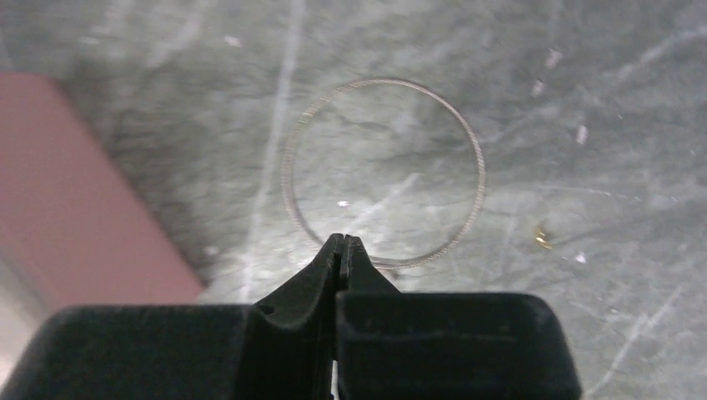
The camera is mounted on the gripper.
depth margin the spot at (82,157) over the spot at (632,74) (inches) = 2
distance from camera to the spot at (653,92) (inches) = 7
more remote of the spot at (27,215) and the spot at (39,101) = spot at (39,101)
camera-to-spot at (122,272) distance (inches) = 8
